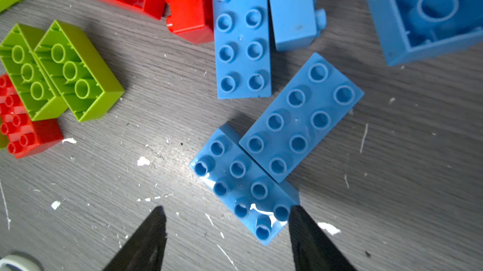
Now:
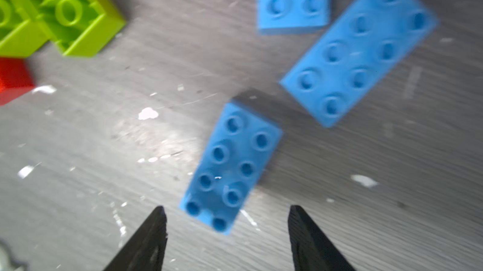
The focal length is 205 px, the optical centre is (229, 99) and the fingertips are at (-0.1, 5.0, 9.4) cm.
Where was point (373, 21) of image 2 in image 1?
[306, 95]
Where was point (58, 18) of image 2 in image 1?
[76, 93]
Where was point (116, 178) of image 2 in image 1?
[121, 213]
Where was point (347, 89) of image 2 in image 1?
[290, 152]
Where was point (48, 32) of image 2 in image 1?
[68, 104]
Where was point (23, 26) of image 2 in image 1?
[53, 99]
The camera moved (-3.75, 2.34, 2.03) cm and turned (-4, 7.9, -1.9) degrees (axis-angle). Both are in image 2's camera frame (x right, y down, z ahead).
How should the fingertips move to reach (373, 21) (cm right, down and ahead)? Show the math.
In image 1: (306, 95)
Lens distortion: small
Without the rotation = (306, 95) rotated by (4, -7.9, 1.9) degrees = (276, 83)
Shift in x = 276 - 373 = -97 px
Pixels from centre = 276 - 229 = 47 px
Depth = (focal length * move right - pixels from centre * move ahead) / shift = (205 * (-3.75) - 47 * 2.03) / (-97) = (-768.75 - 95.41) / (-97) = -864.16 / (-97) = 8.9 cm
Right of the camera: about 6.3 cm
Down from the camera: about -3.2 cm
From the fingertips = (right, down, depth) - fingertips = (6.3, -3.2, 8.9) - (-0.1, 5.0, 9.4) = (6.4, -8.2, -0.5) cm
Between the fingers? no
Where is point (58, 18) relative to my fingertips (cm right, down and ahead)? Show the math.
In image 1: (76, 93)
Lens distortion: small, but non-square pixels can throw off triangulation
Estimated depth: about 11.0 cm
Right of the camera = (x - centre x) * depth / focal length = (58 - 229) * 11.0 / 205 = -9.2 cm
Down from the camera = (y - centre y) * depth / focal length = (18 - 99) * 11.0 / 205 = -4.3 cm
From the fingertips = (right, down, depth) - fingertips = (-9.2, -4.3, 11.0) - (-0.1, 5.0, 9.4) = (-9.1, -9.3, 1.6) cm
Between the fingers? no
